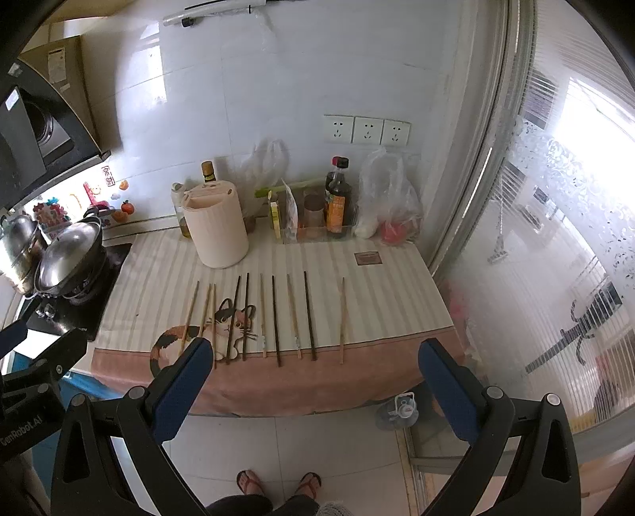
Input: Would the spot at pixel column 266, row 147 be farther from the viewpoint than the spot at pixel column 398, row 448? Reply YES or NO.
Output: NO
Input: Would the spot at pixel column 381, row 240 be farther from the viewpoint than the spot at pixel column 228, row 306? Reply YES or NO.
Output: YES
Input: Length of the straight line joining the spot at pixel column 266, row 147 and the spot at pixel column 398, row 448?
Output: 1.360 m
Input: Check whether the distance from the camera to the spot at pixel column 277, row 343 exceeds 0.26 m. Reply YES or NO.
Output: YES
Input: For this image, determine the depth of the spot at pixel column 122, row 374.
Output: 0.405 m
